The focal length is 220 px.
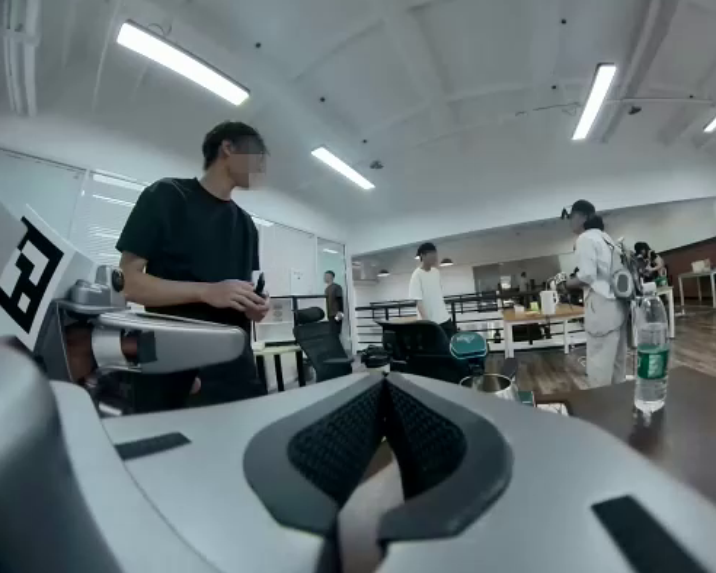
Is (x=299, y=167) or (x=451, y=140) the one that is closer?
(x=451, y=140)

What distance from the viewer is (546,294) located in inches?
74.03

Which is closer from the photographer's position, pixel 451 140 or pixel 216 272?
pixel 216 272

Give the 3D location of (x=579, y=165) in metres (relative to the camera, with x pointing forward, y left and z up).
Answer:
(2.246, -3.707, 2.024)

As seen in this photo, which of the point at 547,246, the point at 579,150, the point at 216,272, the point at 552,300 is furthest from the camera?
the point at 547,246

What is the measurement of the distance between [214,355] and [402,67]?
316.9 cm

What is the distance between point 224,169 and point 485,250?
5408 mm

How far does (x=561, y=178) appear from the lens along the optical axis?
2.475 metres

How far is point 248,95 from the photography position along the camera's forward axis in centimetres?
141.5

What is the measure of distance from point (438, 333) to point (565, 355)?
3054 millimetres

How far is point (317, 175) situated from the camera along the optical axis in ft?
11.942

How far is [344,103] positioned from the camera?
2.419 meters

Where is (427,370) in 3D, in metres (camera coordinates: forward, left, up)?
(0.778, -0.253, -0.320)

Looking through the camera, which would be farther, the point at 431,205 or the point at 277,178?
the point at 431,205

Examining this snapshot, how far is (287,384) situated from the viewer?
2.927m

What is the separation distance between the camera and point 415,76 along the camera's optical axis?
6.364ft

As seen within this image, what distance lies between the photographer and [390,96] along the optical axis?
7.506 ft

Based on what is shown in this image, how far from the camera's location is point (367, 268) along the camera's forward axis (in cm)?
577.1

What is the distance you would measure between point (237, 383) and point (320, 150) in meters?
2.381

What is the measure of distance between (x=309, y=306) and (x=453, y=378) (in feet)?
5.517

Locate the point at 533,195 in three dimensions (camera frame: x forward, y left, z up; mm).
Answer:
(2785, -2918, 1508)

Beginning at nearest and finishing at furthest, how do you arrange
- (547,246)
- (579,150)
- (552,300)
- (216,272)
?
(216,272) → (552,300) → (579,150) → (547,246)

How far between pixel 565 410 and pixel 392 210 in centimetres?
428.8
